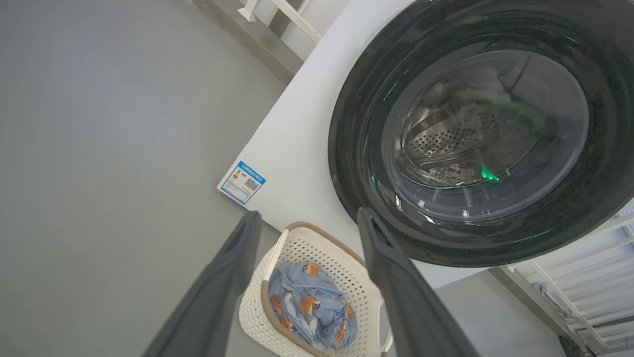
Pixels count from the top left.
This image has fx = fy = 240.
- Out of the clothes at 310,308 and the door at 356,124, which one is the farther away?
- Probably the clothes.
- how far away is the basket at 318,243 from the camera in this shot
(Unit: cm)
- The camera is 52.8 cm from the basket at 318,243.
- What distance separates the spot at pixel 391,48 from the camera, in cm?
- 30.1 cm, roughly.
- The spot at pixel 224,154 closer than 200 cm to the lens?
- Yep
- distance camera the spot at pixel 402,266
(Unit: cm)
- About 7.8 cm from the camera.
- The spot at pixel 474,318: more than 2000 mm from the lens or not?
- Nope
